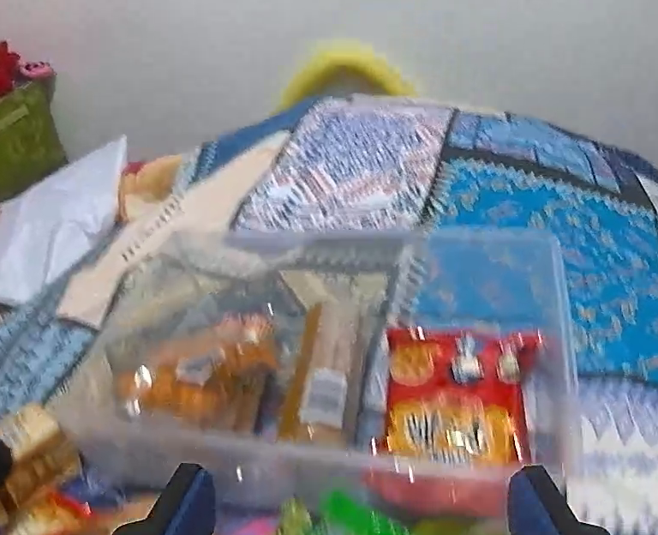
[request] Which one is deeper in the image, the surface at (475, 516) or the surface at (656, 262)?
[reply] The surface at (656, 262)
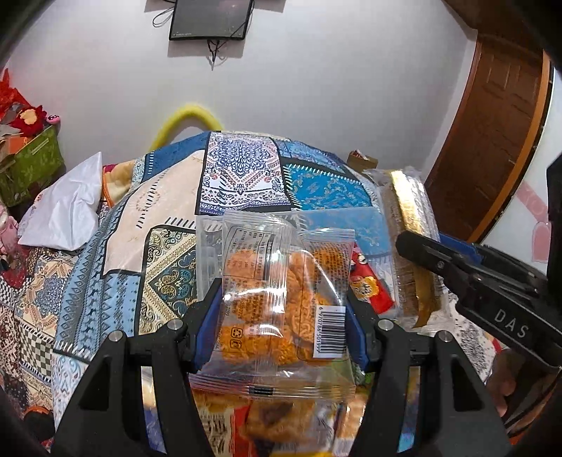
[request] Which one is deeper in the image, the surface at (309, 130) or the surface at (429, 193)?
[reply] The surface at (429, 193)
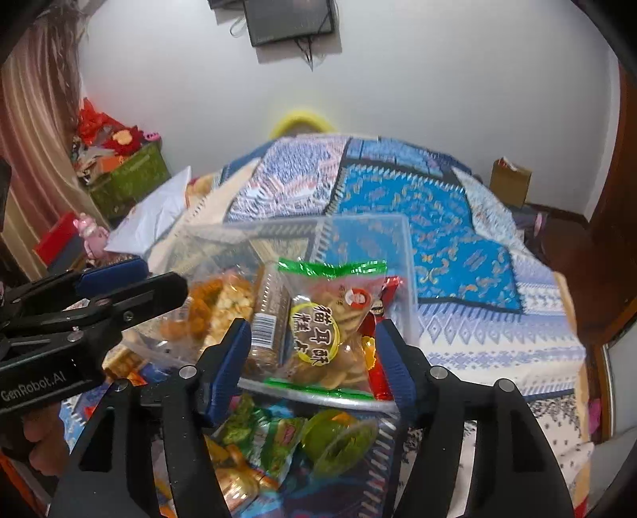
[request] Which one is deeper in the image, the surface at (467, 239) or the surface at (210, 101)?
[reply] The surface at (210, 101)
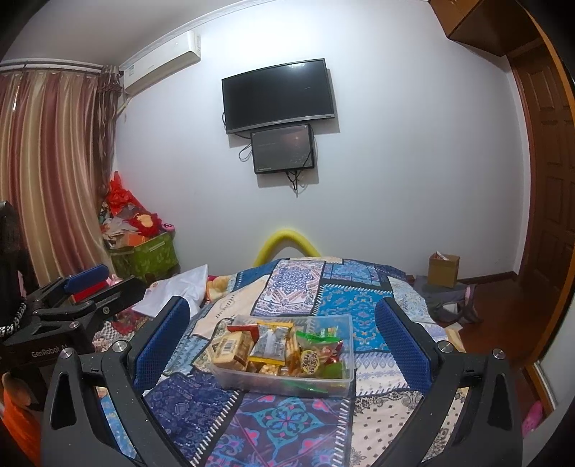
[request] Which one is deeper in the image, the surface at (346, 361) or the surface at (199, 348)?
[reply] The surface at (199, 348)
